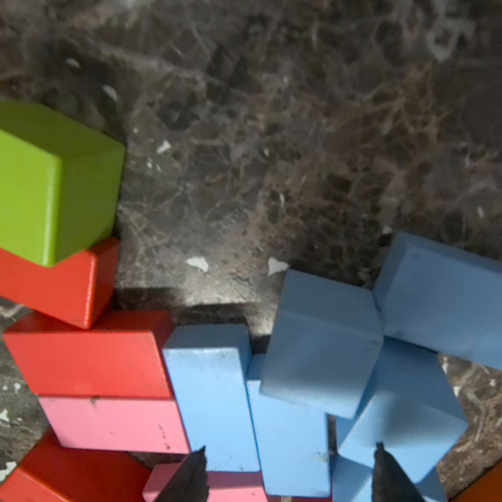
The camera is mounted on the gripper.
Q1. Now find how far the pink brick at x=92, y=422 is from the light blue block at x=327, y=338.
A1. 11.1 centimeters

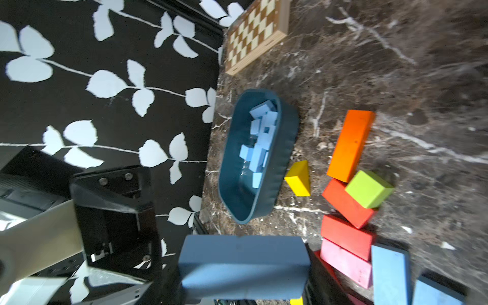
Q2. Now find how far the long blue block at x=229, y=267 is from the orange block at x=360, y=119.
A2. 23.2 centimeters

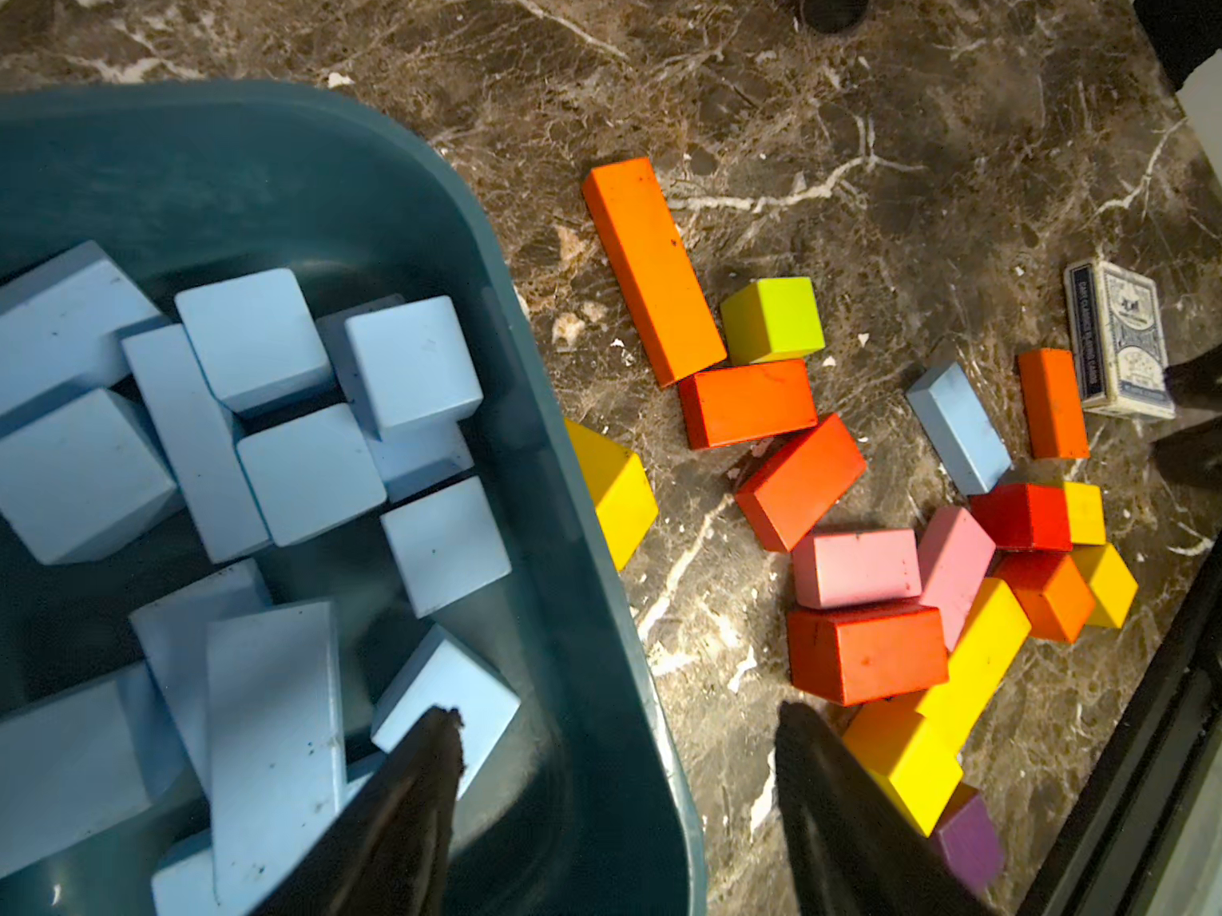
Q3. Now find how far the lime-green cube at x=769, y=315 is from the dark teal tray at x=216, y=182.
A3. 19.1 centimeters

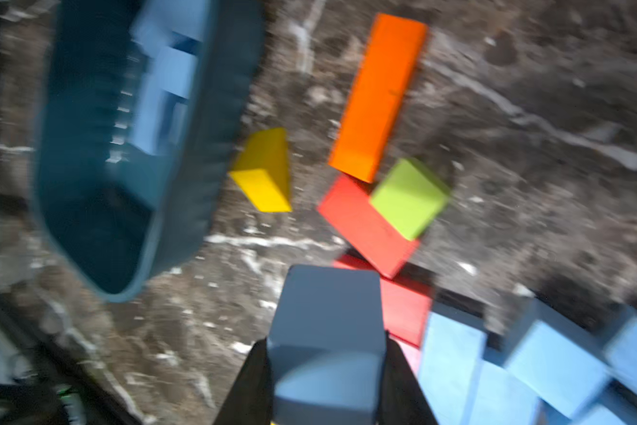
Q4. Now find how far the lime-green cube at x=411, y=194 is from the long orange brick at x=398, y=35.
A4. 8.4 centimeters

